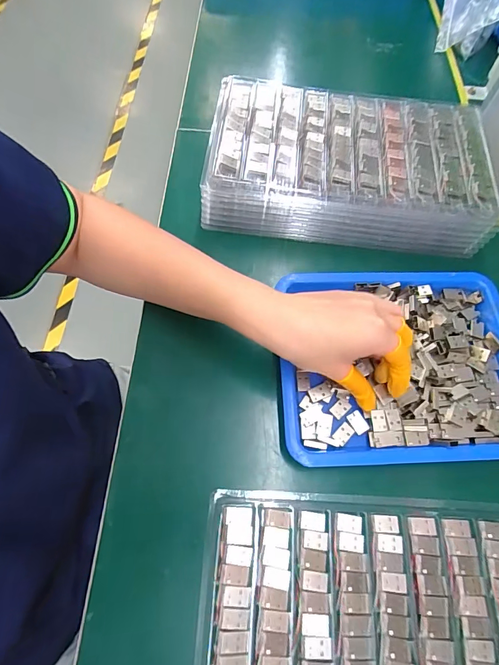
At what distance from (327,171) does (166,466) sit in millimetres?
310

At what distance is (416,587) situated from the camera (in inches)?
11.06

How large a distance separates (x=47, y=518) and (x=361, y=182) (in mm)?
385

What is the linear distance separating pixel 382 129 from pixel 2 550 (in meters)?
0.477

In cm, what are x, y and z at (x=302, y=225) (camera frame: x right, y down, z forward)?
(5.6, -11.2, 38.8)

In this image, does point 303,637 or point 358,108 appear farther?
point 358,108

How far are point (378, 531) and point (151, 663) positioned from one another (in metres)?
0.181

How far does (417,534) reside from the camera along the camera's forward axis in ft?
0.967

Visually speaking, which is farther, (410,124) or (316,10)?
(316,10)

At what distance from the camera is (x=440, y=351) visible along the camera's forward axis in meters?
0.343

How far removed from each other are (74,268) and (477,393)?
0.377m

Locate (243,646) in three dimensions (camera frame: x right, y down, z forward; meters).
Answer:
(-0.003, 0.209, 0.264)

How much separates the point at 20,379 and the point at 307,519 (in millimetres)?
229

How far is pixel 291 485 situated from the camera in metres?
0.312

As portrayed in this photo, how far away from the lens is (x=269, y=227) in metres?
0.397

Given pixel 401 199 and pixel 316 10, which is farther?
pixel 316 10

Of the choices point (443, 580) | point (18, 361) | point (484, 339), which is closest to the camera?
point (18, 361)

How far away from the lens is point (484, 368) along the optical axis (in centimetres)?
34.2

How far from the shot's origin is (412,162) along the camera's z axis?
14.77 inches

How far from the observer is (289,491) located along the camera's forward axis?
309 mm

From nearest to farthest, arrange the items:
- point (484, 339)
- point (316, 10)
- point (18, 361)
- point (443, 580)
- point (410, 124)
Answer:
1. point (18, 361)
2. point (443, 580)
3. point (484, 339)
4. point (410, 124)
5. point (316, 10)

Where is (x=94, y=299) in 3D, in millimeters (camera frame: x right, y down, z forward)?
(-504, -111, 1250)

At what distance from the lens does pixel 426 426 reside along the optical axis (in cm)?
31.3
